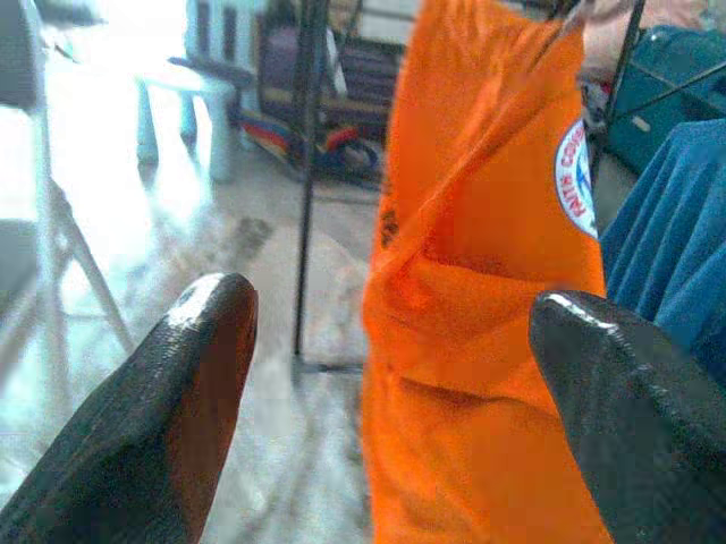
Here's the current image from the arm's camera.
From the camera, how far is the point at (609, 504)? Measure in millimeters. 73 mm
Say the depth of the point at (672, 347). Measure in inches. 2.7 in
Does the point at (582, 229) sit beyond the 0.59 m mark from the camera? No
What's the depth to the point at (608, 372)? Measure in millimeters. 72 mm
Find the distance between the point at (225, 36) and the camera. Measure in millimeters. 1382 mm
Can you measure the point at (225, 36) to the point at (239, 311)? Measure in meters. 1.528 m
